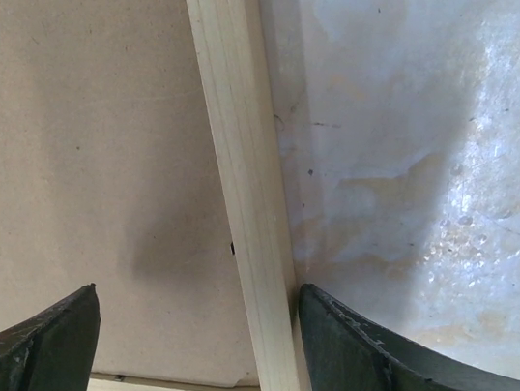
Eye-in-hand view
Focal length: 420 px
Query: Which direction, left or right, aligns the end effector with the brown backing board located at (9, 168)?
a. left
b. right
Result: a
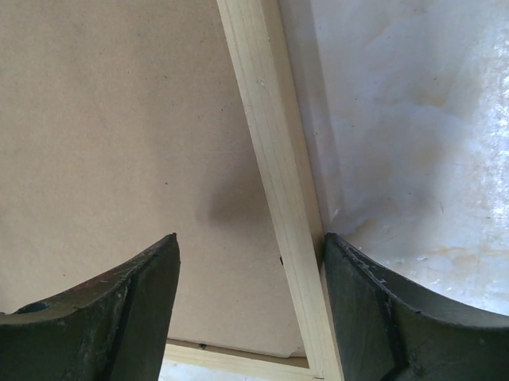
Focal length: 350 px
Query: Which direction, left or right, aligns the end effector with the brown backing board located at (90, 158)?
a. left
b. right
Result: a
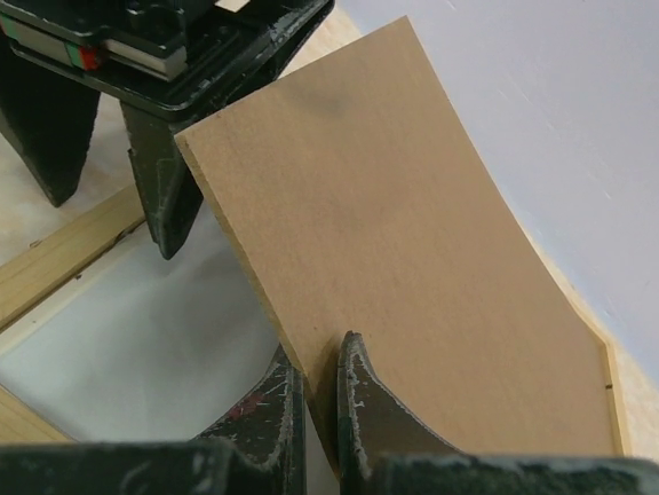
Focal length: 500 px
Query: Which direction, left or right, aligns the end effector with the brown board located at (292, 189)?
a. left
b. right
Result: a
